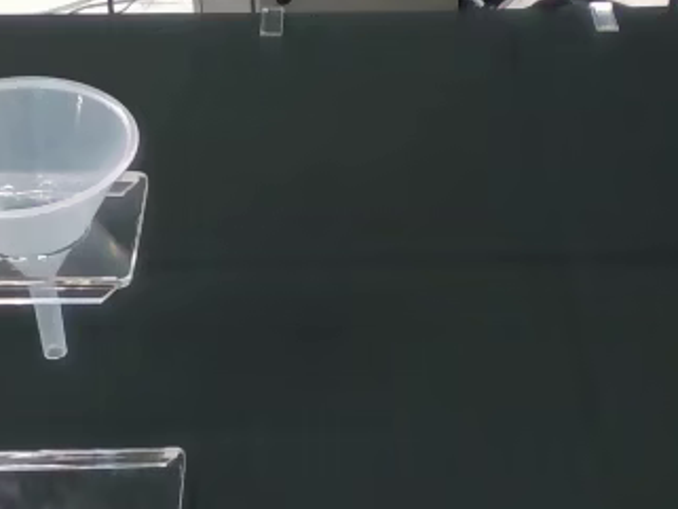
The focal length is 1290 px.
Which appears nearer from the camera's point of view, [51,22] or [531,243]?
[531,243]

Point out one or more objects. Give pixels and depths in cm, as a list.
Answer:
- funnel (17, 167): 53.3 cm

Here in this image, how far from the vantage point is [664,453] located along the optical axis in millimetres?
679

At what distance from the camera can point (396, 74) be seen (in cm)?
99.8

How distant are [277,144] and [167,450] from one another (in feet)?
1.001

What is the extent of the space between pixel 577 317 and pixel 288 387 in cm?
18.2

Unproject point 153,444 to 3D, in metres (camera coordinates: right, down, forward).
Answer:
(-0.099, 0.101, 0.684)

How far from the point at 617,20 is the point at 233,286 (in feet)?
1.495

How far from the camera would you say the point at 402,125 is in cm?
94.0

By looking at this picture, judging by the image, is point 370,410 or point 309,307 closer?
point 370,410

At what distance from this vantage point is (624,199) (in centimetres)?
86.6

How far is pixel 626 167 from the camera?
0.896 meters

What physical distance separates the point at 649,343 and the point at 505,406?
4.07 inches

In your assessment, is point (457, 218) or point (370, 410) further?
point (457, 218)

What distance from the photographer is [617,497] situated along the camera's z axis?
654mm

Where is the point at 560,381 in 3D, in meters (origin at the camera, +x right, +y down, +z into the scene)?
(0.125, 0.072, 0.723)

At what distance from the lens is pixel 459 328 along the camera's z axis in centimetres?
75.9

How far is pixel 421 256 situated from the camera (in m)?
0.815
